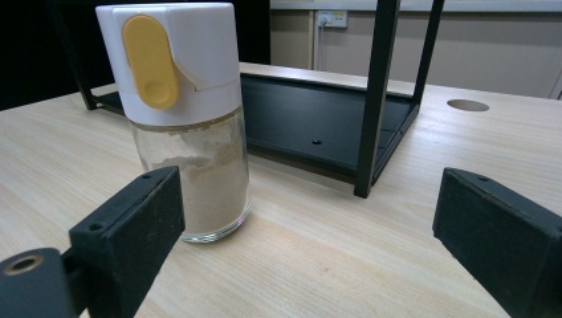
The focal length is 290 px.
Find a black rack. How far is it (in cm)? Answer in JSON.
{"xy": [330, 127], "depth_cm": 34.5}
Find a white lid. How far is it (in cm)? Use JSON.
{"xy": [198, 24], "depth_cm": 13.8}
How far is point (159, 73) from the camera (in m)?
0.138
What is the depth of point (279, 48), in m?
1.813
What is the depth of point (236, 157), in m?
0.190
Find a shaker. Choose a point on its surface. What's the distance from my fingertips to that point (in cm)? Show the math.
Where the fingertips would meet: at (303, 176), depth ≈ 11.2 cm
Shaker: at (170, 40), depth ≈ 13.6 cm
Forward = object depth - fingertip depth = 13.6 - 11.2 = 2.4 cm
Right of the fingertips ≈ -6.1 cm
Down from the fingertips ≈ -6.3 cm
Total distance = √(forward² + right² + down²) = √(2.4² + (-6.1)² + (-6.3)²) = 9.1 cm
